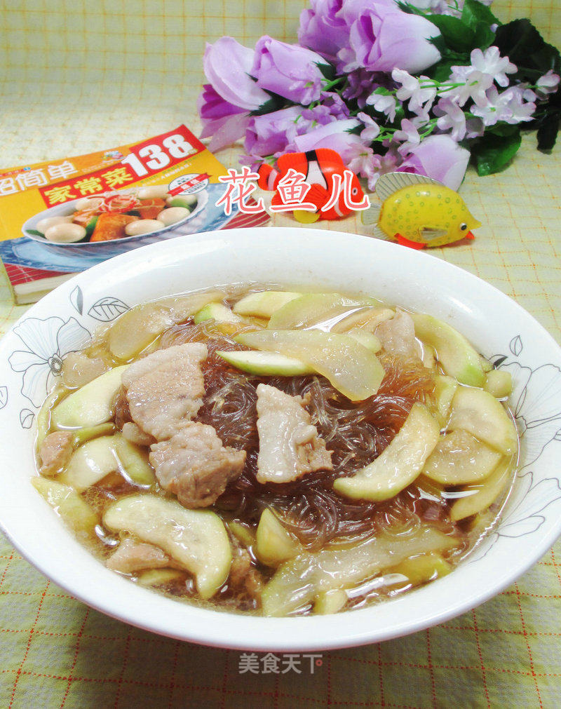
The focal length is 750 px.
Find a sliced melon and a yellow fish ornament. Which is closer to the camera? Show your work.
Sliced melon: pixel (343, 567), depth ≈ 22.1 cm
Yellow fish ornament: pixel (419, 212), depth ≈ 39.3 cm
Compare the depths: 22.1 < 39.3
Closer to the camera: sliced melon
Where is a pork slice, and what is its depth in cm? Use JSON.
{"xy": [287, 438], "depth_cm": 23.0}
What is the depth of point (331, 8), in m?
0.46
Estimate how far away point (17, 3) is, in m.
0.58
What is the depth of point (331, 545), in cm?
22.6
